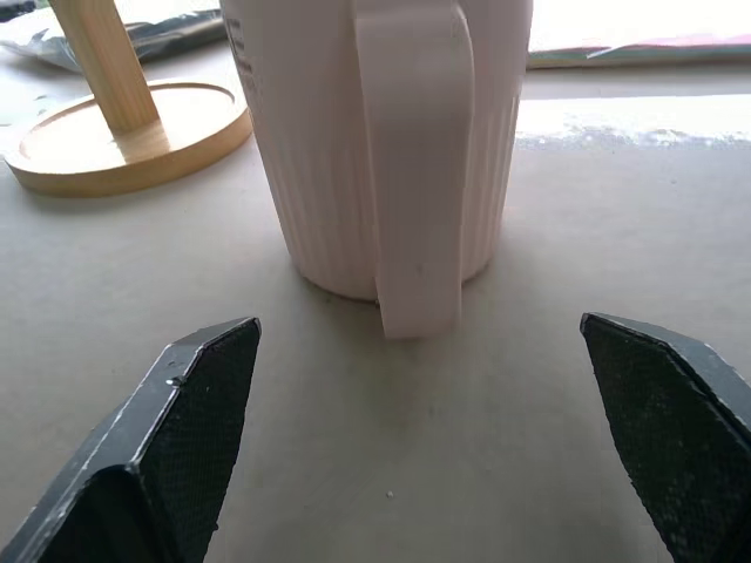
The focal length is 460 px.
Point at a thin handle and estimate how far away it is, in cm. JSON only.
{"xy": [415, 49], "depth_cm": 7.8}
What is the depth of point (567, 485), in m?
0.093
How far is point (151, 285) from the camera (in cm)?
16.0
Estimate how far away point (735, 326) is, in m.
0.120
